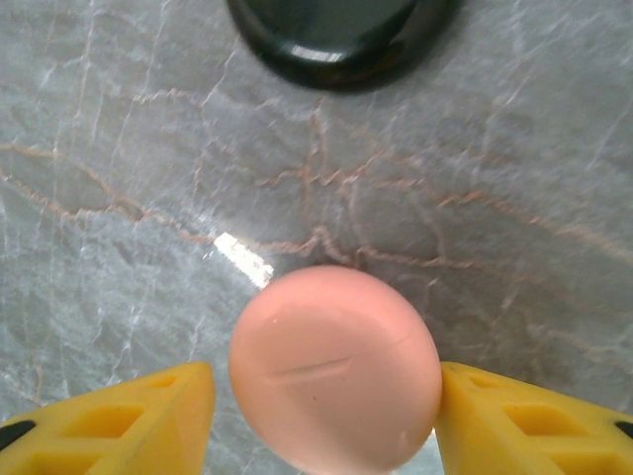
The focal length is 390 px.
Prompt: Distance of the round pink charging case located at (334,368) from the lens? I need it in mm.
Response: Roughly 78 millimeters from the viewpoint.

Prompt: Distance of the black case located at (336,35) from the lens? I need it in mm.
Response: 69 millimeters from the camera.

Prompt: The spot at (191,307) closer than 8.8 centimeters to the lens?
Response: no

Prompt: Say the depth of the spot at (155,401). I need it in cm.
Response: Its depth is about 7.1 centimeters.

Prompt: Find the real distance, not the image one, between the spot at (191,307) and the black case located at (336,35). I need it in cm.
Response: 8.3 centimeters

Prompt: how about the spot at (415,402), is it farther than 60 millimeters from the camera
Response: yes

